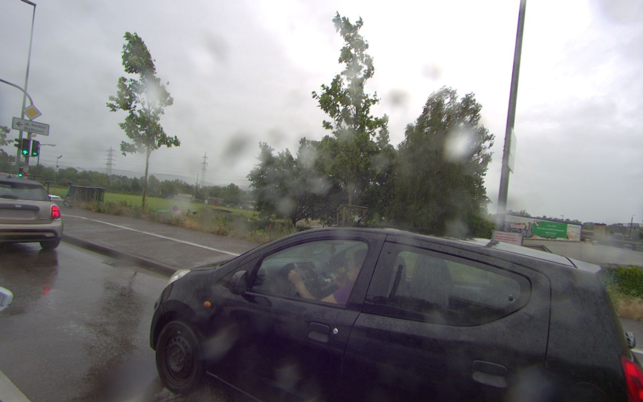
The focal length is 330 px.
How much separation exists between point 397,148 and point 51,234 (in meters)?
29.1

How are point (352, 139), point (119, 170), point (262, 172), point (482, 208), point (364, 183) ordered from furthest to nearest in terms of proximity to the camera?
point (482, 208) → point (262, 172) → point (364, 183) → point (119, 170) → point (352, 139)

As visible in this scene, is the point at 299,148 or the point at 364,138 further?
the point at 299,148

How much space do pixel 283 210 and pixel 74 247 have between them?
124 ft

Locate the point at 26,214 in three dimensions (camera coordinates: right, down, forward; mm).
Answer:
(-5595, 77, 6230)

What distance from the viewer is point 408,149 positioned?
32.8 metres

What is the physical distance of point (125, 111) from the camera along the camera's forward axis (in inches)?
628

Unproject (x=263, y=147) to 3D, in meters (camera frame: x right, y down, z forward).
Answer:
(-7.78, -7.86, 43.38)

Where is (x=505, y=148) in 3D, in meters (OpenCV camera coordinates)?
(4.03, -1.31, 7.29)

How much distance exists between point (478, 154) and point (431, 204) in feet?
20.1

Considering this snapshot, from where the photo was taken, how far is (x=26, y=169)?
17.6 meters

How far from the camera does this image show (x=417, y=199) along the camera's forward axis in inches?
1304

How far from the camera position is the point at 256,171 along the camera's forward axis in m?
44.1

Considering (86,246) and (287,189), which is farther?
(287,189)

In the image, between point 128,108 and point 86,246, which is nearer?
point 86,246

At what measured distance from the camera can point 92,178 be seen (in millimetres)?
19427

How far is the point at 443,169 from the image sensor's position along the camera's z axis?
35.1 meters

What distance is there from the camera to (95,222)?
11.6m

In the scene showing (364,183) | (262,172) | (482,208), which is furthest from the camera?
(482,208)

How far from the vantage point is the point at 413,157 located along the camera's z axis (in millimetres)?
32799

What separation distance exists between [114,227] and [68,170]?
1127 centimetres

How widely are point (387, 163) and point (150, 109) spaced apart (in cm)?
1281

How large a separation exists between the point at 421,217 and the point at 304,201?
1918cm
